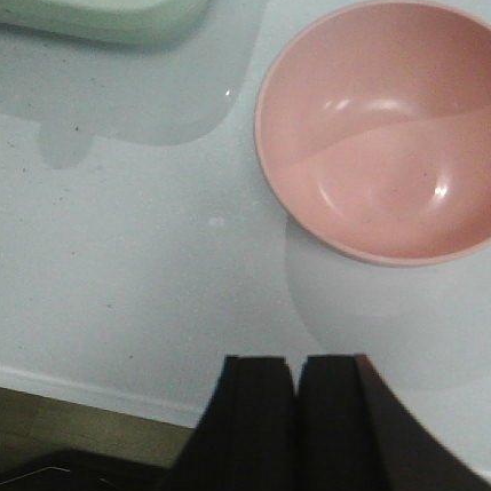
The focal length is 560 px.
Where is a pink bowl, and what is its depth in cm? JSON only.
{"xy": [405, 127], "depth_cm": 30.3}
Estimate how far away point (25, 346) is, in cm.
28.3
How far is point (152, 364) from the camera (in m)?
0.279
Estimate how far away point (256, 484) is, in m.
0.073
